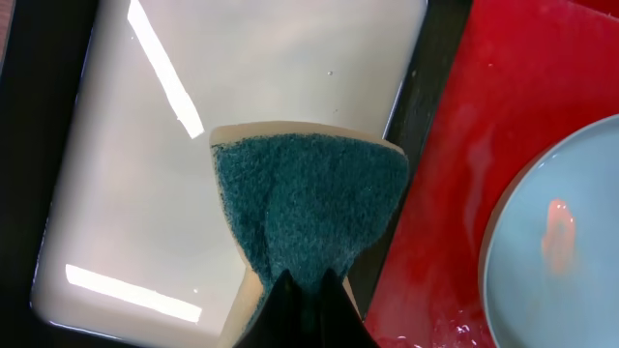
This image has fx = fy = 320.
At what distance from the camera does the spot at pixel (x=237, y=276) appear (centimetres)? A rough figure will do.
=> Around 19 centimetres.
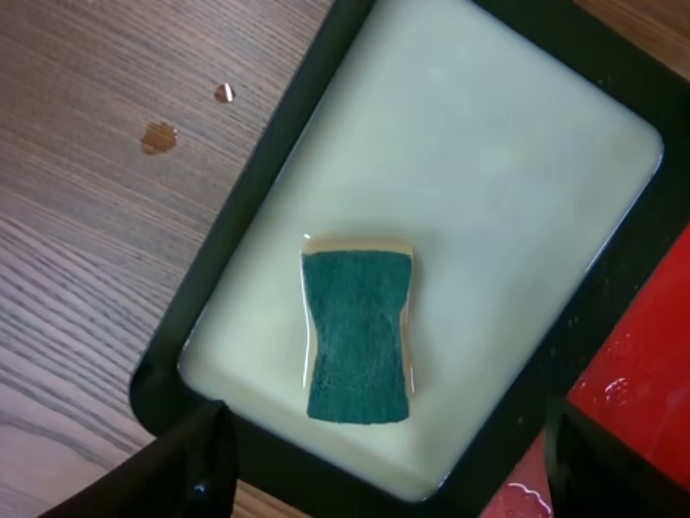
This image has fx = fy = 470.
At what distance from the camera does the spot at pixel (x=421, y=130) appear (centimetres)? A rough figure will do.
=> Around 24 centimetres.
